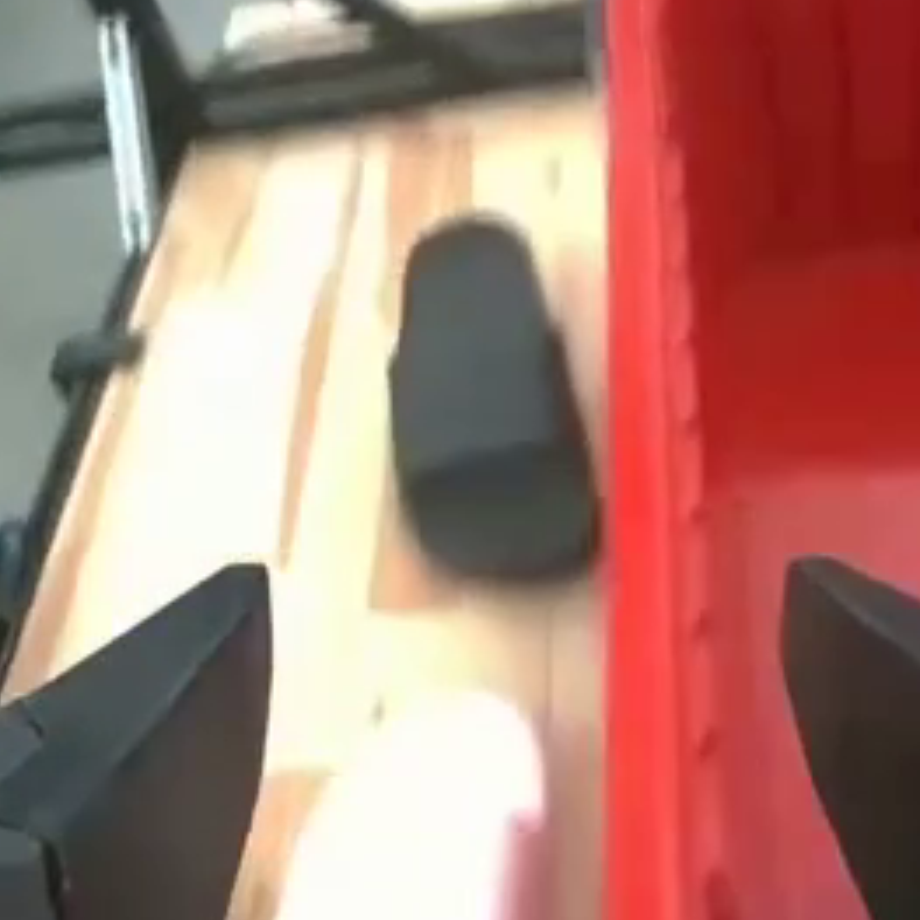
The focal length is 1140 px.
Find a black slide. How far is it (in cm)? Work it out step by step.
Pixel: (484, 421)
Edge pixels: (392, 420), (571, 385)
Apparent size = sqrt((571 - 392)^2 + (420 - 385)^2) = 182 px
Physical size ≈ 8.7 cm
Depth = focal length * physical size / apparent size = 1140 * 8.7 / 182 = 54.5 cm
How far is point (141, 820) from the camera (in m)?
0.070
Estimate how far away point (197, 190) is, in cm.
79.9
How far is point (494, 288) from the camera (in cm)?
60.3
